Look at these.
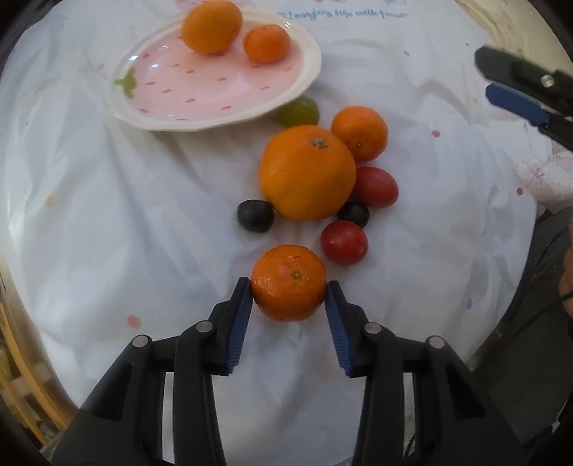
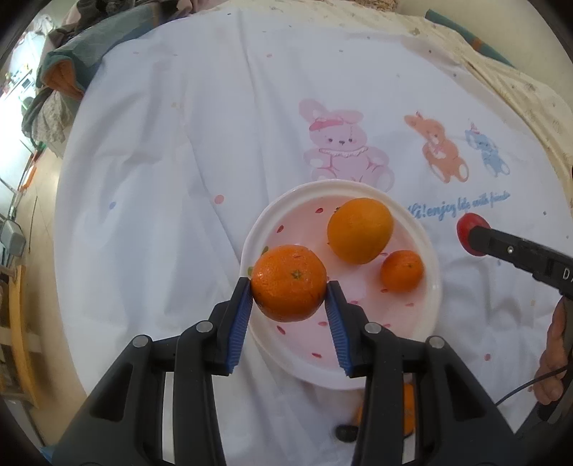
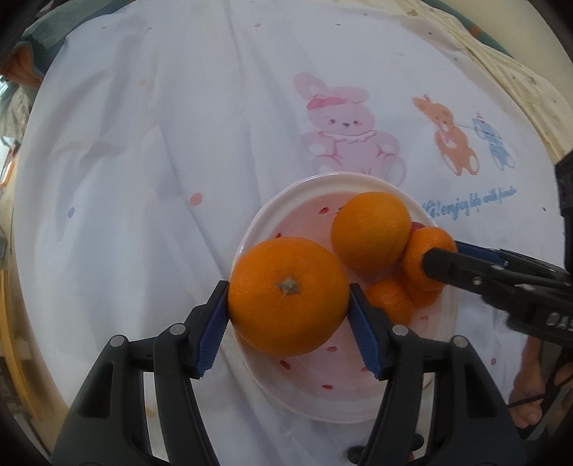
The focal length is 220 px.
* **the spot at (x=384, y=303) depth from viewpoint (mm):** 133
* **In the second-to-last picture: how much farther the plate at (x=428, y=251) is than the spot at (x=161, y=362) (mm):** 138
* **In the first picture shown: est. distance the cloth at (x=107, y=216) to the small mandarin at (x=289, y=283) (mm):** 132
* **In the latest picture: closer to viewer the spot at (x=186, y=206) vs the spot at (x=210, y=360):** spot at (x=210, y=360)
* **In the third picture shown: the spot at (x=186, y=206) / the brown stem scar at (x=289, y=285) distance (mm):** 109
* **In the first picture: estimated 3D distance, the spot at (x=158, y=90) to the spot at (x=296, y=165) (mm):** 156
